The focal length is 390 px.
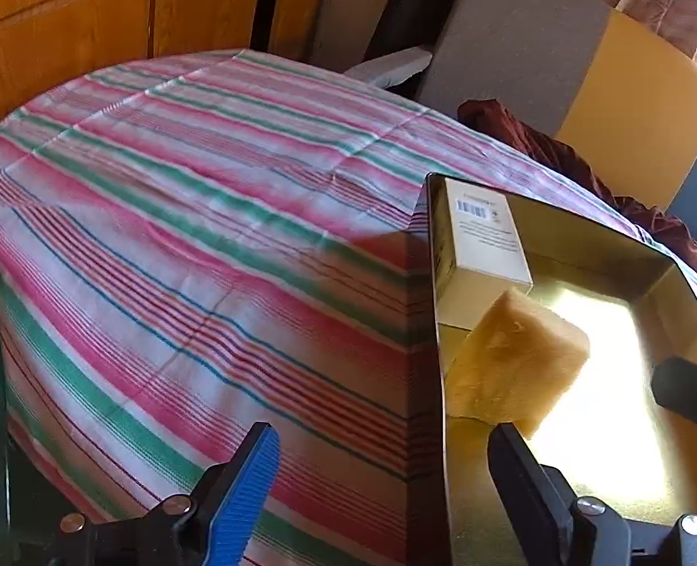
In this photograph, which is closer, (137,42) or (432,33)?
(137,42)

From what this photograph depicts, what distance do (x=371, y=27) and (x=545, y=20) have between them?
0.627 metres

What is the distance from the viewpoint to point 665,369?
97 mm

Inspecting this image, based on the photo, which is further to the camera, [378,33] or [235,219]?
[378,33]

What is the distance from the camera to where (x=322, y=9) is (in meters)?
1.149

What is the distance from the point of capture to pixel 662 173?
2.443ft

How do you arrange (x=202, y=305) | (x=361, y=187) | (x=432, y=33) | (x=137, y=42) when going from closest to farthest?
1. (x=202, y=305)
2. (x=361, y=187)
3. (x=137, y=42)
4. (x=432, y=33)

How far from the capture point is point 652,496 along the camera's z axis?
0.558ft

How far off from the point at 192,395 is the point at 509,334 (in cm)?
15.8

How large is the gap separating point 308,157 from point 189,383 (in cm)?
24.5

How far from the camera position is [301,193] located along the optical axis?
0.314 meters

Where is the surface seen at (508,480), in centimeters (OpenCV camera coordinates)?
(4.4, 5.4, 9.0)

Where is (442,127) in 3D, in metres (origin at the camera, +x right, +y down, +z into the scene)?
(0.118, -0.207, 0.466)

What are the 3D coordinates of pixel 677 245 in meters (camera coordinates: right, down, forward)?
(0.491, -0.073, 0.422)

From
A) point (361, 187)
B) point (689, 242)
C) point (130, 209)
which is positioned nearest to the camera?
point (130, 209)

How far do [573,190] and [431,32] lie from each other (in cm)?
74.0

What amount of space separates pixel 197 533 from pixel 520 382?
155 mm

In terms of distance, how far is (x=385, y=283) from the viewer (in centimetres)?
26.1

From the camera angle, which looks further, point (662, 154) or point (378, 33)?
point (378, 33)

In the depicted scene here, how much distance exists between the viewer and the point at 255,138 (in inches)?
14.52

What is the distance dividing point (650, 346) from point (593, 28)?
896 mm

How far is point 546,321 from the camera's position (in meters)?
0.157

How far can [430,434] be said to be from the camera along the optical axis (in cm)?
14.5
